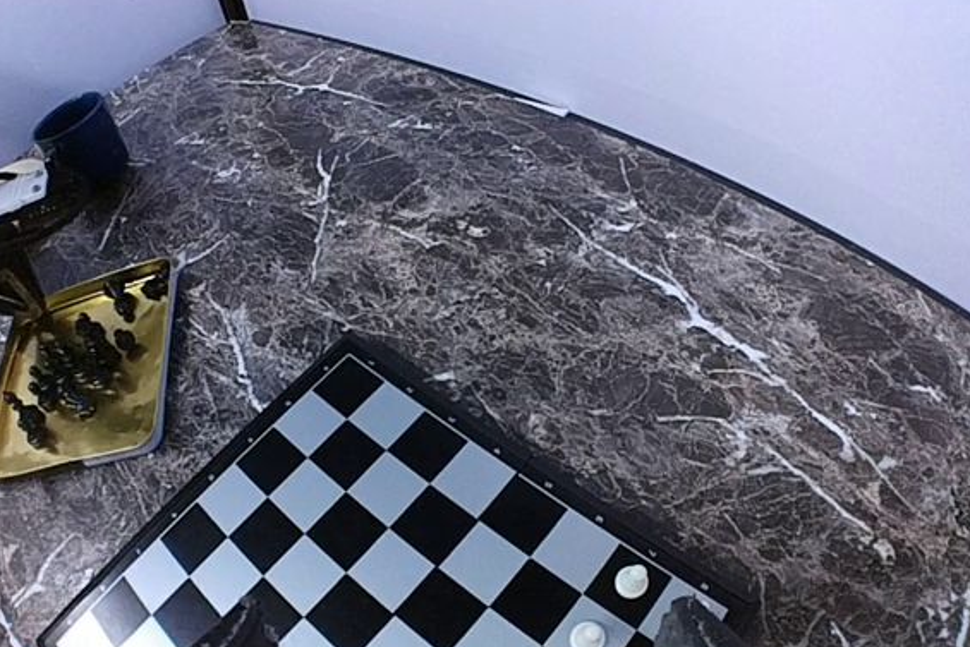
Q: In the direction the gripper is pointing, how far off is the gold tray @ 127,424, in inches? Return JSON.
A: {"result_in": 9.1}
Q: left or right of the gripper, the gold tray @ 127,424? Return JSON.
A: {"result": "left"}
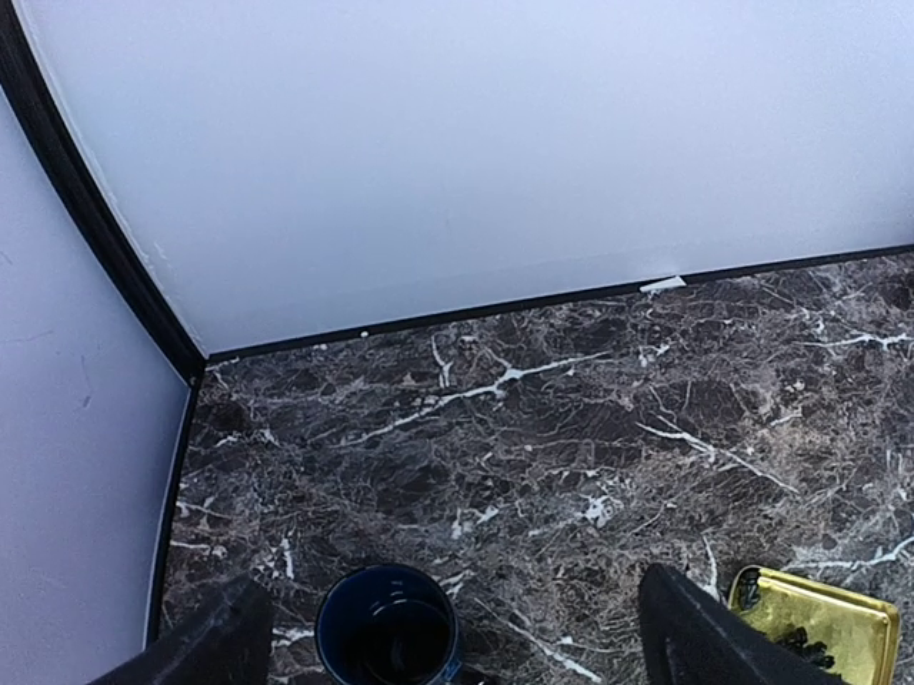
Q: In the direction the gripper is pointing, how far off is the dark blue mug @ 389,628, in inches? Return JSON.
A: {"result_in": 5.8}
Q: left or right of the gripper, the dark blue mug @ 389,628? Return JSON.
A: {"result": "left"}
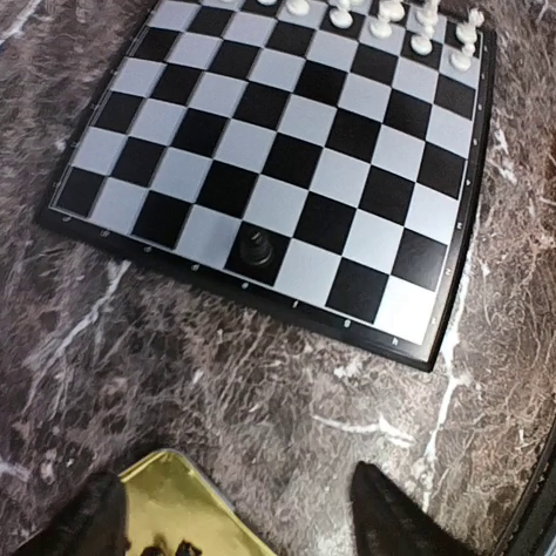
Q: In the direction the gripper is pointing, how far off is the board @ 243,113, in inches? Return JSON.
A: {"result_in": 8.2}
